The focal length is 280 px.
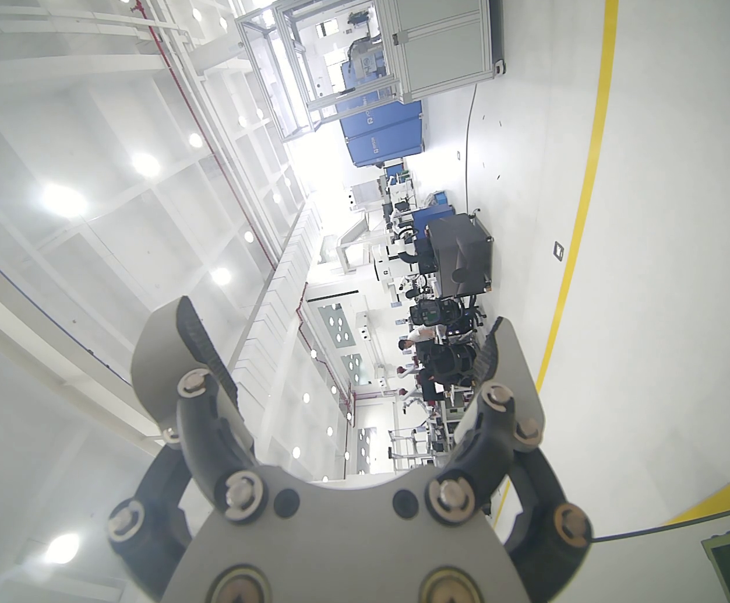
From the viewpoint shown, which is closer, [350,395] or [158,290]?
[158,290]

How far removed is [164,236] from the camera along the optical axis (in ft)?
13.910

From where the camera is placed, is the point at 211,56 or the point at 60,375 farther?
the point at 211,56

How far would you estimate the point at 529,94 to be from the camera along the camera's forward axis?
5.462 feet

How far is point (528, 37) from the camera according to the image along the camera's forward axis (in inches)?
59.00

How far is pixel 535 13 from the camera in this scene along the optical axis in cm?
136.4

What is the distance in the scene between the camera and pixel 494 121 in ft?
7.505

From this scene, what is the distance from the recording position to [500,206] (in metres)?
2.592

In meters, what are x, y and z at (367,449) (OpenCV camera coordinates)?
(0.083, 4.115, 7.632)

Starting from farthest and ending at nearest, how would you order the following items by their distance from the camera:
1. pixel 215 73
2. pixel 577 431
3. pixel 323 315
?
1. pixel 323 315
2. pixel 215 73
3. pixel 577 431

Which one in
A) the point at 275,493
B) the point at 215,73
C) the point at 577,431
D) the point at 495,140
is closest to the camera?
the point at 275,493

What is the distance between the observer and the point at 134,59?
12.021 ft

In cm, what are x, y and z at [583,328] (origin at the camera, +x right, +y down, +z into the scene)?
(123.2, 15.3, 156.9)

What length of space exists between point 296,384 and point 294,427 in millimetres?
931

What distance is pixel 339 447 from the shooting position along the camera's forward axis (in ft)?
25.155

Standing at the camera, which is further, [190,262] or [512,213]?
[190,262]

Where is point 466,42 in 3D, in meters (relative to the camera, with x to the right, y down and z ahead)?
(0.677, -1.721, 1.782)

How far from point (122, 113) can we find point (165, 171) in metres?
0.949

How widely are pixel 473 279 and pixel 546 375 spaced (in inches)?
54.90

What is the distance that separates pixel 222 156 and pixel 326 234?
3.652 meters

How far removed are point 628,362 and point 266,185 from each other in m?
7.600

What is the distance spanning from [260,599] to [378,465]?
840.0 centimetres

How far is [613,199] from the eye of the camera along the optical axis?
116.8 cm
